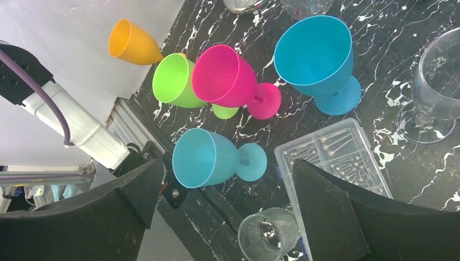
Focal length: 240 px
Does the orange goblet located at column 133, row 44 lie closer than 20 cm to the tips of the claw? Nope.
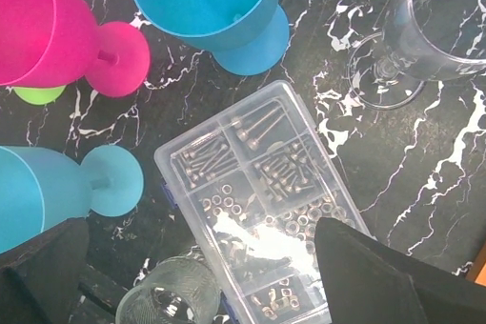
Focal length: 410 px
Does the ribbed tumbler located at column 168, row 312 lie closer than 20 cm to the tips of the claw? Nope.
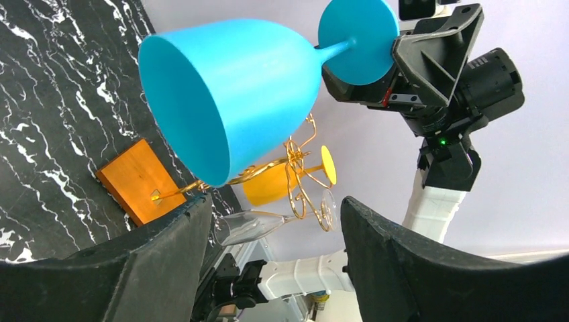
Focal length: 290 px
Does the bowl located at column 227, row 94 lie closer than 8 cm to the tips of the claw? Yep.
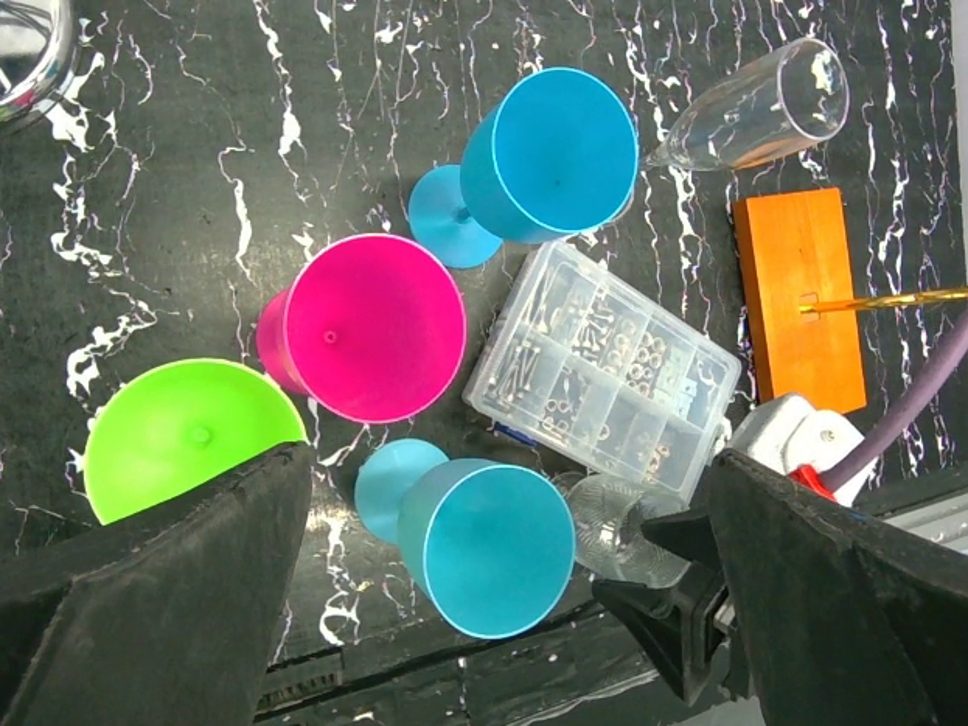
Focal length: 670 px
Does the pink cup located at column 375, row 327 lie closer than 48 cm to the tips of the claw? Yep.
